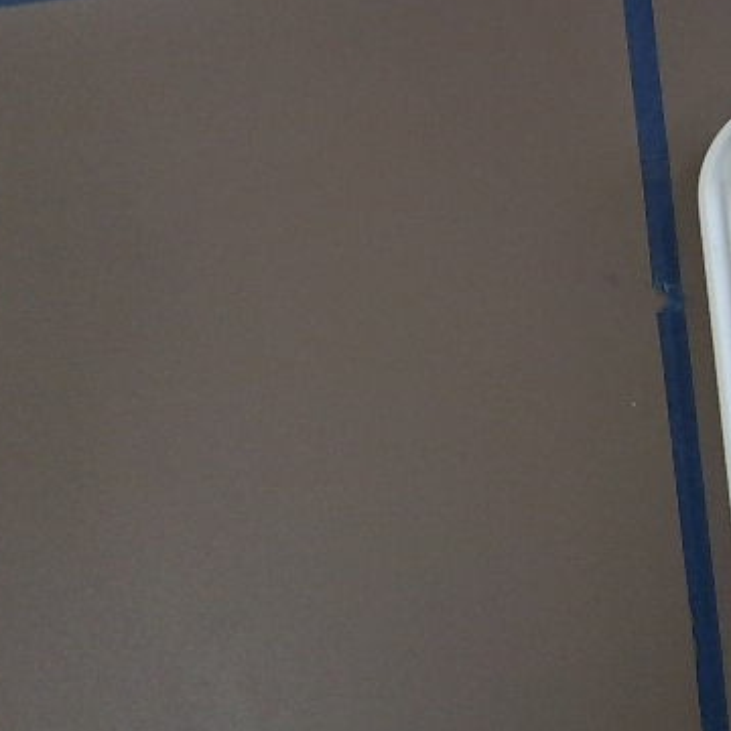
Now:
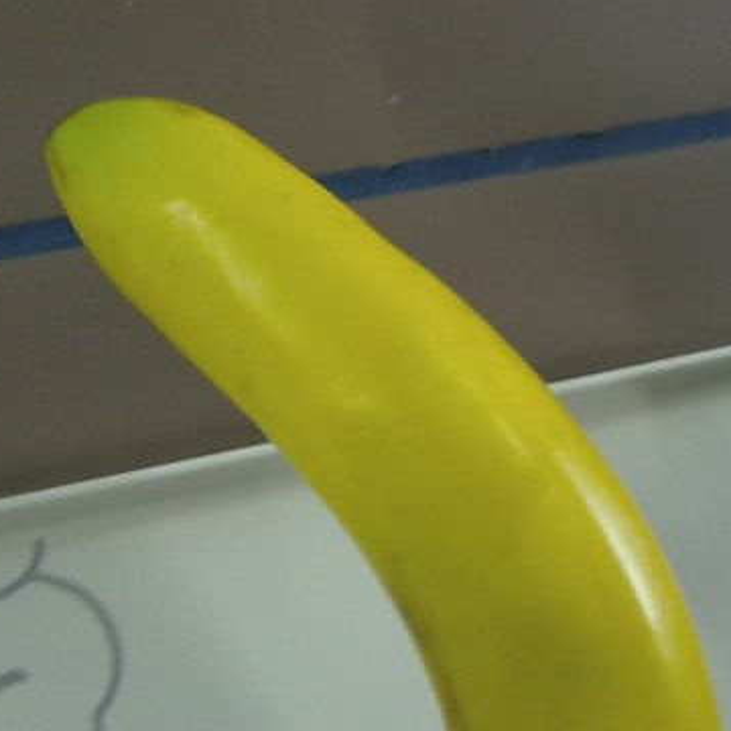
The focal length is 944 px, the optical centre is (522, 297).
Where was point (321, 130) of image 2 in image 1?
out of view
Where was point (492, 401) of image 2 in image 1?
out of view
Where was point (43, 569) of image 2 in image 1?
out of view
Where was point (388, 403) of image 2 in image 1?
out of view
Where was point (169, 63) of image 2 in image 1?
out of view
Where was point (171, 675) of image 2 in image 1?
out of view
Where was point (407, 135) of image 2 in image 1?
out of view
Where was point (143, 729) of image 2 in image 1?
out of view
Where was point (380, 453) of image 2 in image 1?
out of view
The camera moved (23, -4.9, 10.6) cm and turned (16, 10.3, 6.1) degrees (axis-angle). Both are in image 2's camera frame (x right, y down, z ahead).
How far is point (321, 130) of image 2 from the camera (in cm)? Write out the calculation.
Match in image 1: out of view, so can't triangulate
Depth by eye ≈ 28.0 cm
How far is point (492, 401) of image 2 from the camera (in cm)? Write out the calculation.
Match in image 1: out of view, so can't triangulate
Depth by eye ≈ 14.0 cm
